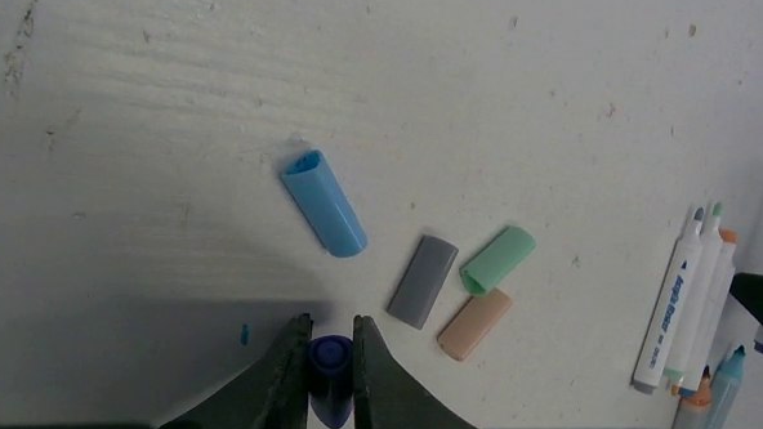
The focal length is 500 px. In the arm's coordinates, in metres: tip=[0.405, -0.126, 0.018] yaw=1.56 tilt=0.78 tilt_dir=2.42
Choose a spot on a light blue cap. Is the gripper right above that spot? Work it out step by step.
Light blue cap: at (324, 201)
Going straight down, the gripper lands at: (321, 312)
Offset right in the image ≈ -0.004 m
Offset up in the image ≈ 0.037 m
Image right, in the arm's axes = (cos(yaw), sin(yaw)) = (cos(1.56), sin(1.56)) = (0.011, 1.000)
Image up, in the arm's axes = (-sin(yaw), cos(yaw)) = (-1.000, 0.011)
Move = offset right × image right + offset up × image up = -0.004 × (0.011, 1.000) + 0.037 × (-1.000, 0.011) = (-0.037, -0.004) m
Goal = tip + move = (0.405, -0.126) + (-0.037, -0.004) = (0.368, -0.130) m
Length of the move = √((-0.037)² + (-0.004)²) = 0.037 m
Lined up (within 0.02 m)? 0.037 ≥ 0.02, so no
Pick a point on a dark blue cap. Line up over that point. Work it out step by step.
Dark blue cap: at (330, 388)
Going straight down, the gripper lands at: (321, 312)
Offset right in the image ≈ -0.015 m
Offset up in the image ≈ -0.005 m
Image right, in the arm's axes = (cos(yaw), sin(yaw)) = (cos(1.56), sin(1.56)) = (0.011, 1.000)
Image up, in the arm's axes = (-sin(yaw), cos(yaw)) = (-1.000, 0.011)
Move = offset right × image right + offset up × image up = -0.015 × (0.011, 1.000) + (-0.005) × (-1.000, 0.011) = (0.005, -0.015) m
Goal = tip + move = (0.405, -0.126) + (0.005, -0.015) = (0.410, -0.141) m
Length of the move = √(0.005² + (-0.015)²) = 0.016 m
Lined up before the move (within 0.02 m)? 0.016 < 0.02, so yes
